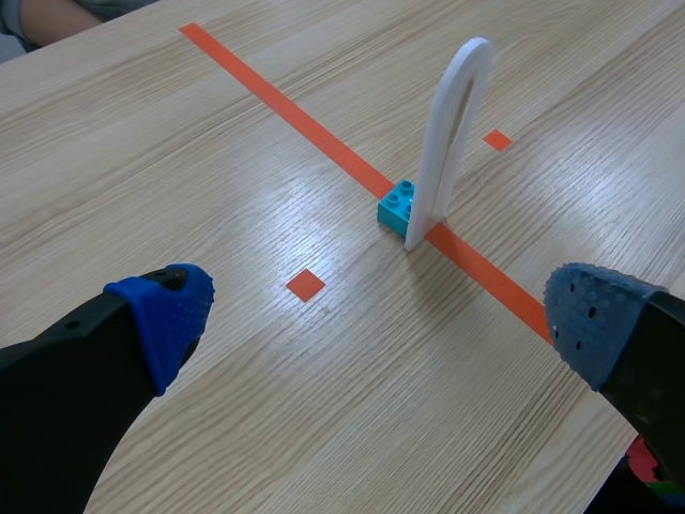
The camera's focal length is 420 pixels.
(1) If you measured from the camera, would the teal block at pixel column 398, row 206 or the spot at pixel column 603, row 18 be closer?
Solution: The teal block at pixel column 398, row 206
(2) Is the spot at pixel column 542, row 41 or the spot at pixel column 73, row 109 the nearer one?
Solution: The spot at pixel column 73, row 109
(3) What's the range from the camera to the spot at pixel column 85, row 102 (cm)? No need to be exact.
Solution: Around 38 cm
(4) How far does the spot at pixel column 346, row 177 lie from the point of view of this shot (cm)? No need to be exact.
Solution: Around 34 cm
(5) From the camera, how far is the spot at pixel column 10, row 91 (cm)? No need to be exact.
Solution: Around 39 cm
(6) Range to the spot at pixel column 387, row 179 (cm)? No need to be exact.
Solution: Around 34 cm
